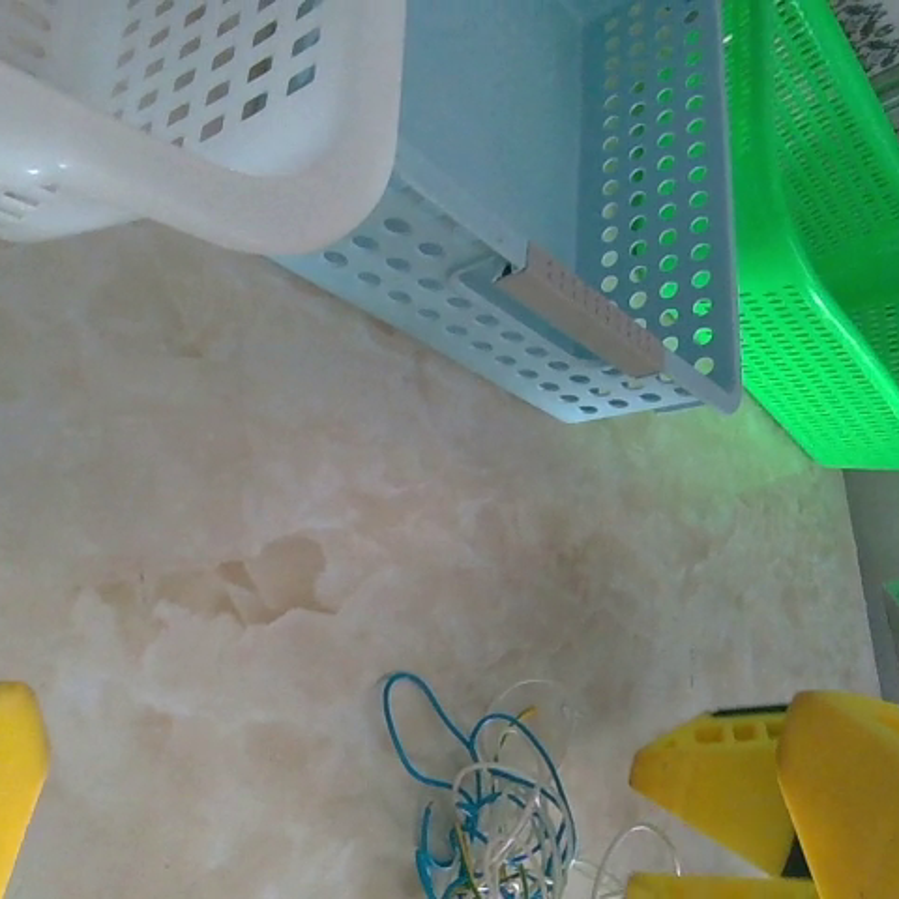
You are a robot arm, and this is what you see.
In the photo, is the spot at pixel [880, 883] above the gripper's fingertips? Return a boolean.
False.
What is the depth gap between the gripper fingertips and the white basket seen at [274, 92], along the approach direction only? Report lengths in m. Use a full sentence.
The gripper's remaining advance to be level with the white basket seen at [274, 92] is 0.109 m.
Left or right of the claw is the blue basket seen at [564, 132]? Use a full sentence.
With respect to the fingers, the blue basket seen at [564, 132] is located on the right.
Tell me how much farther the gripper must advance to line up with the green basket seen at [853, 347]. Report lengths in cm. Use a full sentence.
Counting only the direction the gripper points, the green basket seen at [853, 347] is ahead of the jaw tips by 31.3 cm.
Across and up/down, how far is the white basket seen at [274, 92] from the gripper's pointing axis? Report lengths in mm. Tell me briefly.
Shift 30 mm left and 73 mm up.
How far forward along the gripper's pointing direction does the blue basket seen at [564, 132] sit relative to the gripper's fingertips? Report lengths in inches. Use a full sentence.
The forward offset of the blue basket seen at [564, 132] from the gripper's fingertips along the gripper's axis is 14.8 in.
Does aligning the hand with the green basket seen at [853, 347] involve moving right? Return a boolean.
True
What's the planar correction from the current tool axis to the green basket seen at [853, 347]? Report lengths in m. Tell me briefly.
You'd move 0.239 m right and 0.049 m down.
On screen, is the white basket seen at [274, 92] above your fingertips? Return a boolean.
True.
